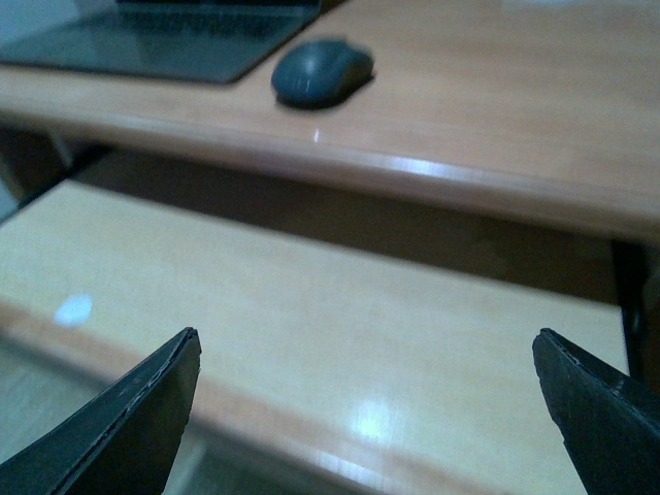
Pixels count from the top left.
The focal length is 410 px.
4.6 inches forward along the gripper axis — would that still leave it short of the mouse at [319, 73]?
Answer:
yes
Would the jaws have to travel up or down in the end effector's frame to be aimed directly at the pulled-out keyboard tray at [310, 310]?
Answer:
down
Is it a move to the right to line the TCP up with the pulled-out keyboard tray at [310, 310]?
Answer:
no
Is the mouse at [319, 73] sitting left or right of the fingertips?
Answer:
left
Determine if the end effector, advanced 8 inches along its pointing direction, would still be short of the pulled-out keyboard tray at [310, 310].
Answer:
no
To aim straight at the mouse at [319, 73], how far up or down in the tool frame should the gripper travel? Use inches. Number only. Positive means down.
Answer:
-1.3
